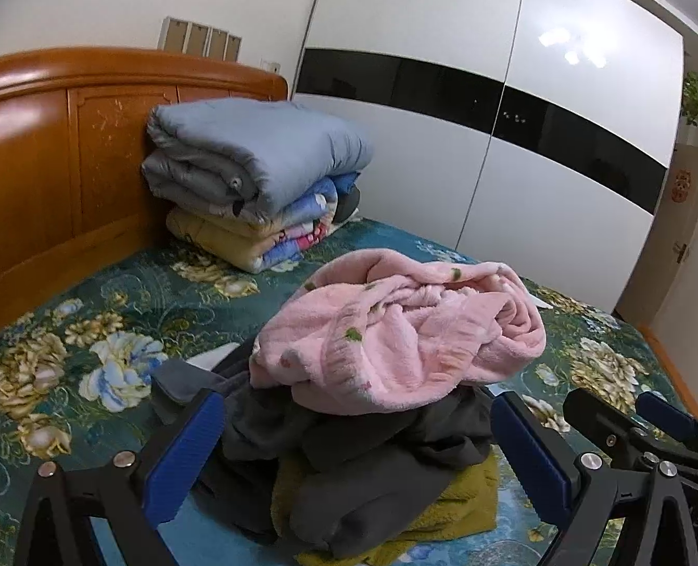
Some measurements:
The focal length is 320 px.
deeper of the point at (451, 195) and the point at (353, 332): point at (451, 195)
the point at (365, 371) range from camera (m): 0.202
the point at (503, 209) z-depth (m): 1.362
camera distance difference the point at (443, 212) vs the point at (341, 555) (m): 1.226
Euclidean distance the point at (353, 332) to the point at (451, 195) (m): 1.379
